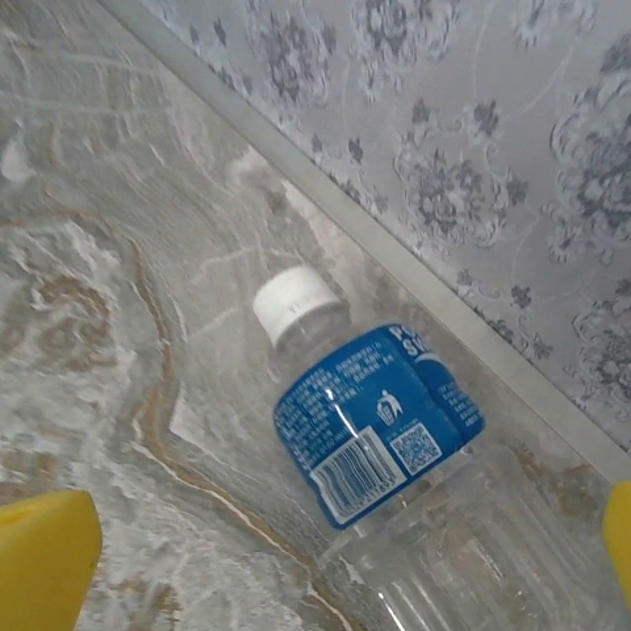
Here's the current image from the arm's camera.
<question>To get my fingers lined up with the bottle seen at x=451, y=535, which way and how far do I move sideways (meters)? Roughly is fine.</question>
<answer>right 0.04 meters</answer>
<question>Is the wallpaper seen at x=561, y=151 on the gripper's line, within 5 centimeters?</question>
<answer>no</answer>
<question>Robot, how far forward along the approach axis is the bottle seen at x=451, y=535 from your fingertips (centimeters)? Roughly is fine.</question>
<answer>8 centimeters</answer>
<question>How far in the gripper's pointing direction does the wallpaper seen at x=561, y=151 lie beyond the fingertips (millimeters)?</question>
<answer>130 millimeters</answer>
